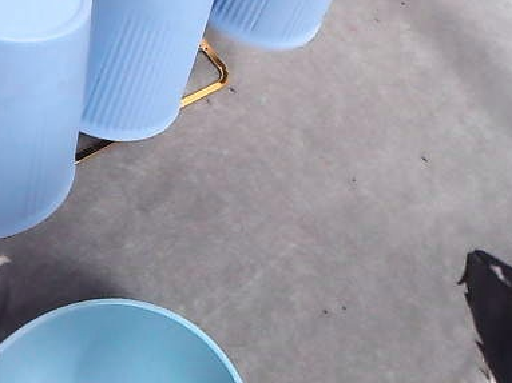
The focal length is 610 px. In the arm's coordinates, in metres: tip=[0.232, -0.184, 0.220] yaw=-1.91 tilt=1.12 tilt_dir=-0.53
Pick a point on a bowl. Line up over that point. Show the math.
Bowl: at (115, 380)
Going straight down, the gripper lands: below the image
Gap right in the image: about 0.009 m
Gap up in the image: about 0.037 m
Image right, in the arm's axes = (cos(yaw), sin(yaw)) = (cos(-1.91), sin(-1.91)) = (-0.333, -0.943)
Image up, in the arm's axes = (-sin(yaw), cos(yaw)) = (0.943, -0.333)
Move = gap right * image right + gap up * image up = 0.009 * (-0.333, -0.943) + 0.037 * (0.943, -0.333) = (0.032, -0.021) m
New position = tip + move = (0.232, -0.184) + (0.032, -0.021) = (0.264, -0.205) m
Distance to move = sqrt(0.032^2 + (-0.021)^2) = 0.038 m
Lined up already (within 0.02 m)? 0.038 >= 0.02, so no
